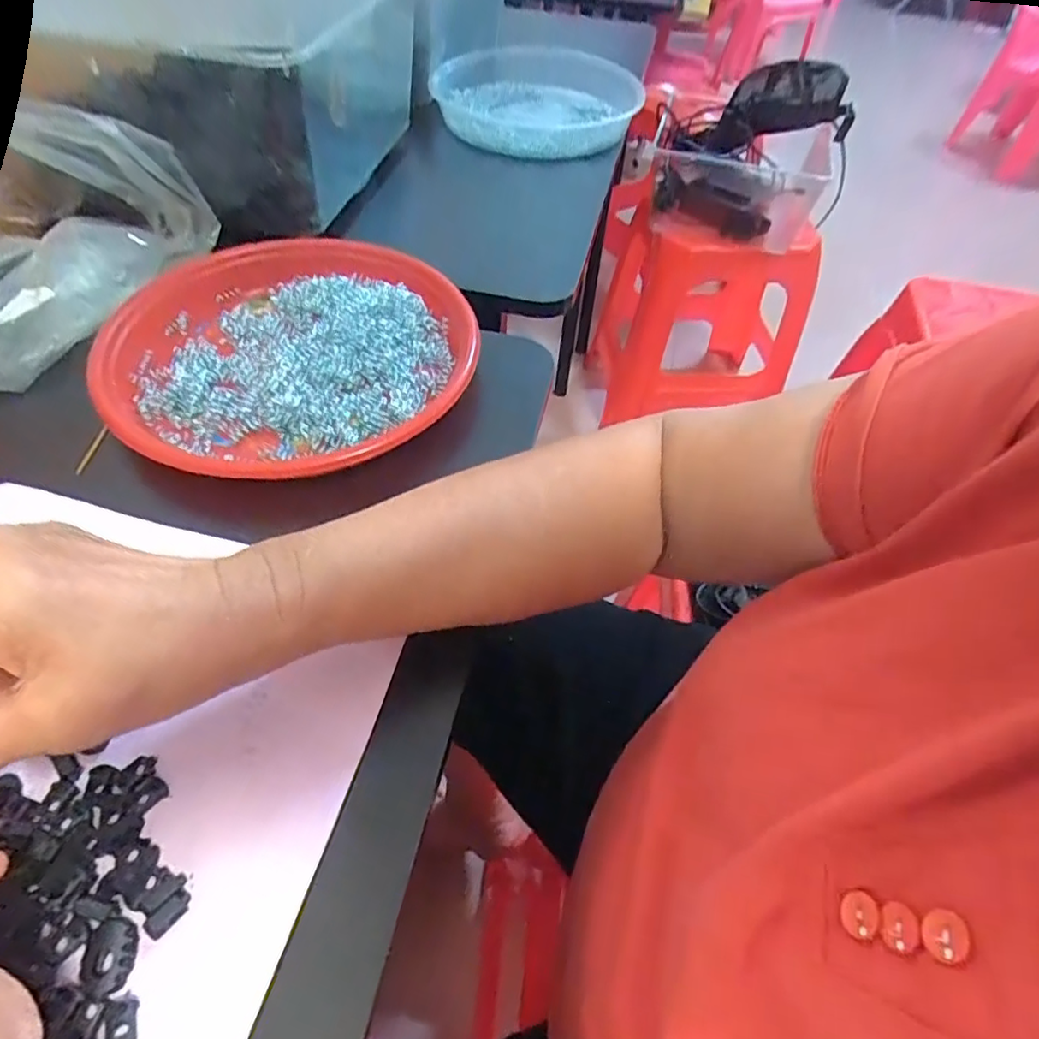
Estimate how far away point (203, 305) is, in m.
0.402
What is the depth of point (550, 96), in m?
0.657
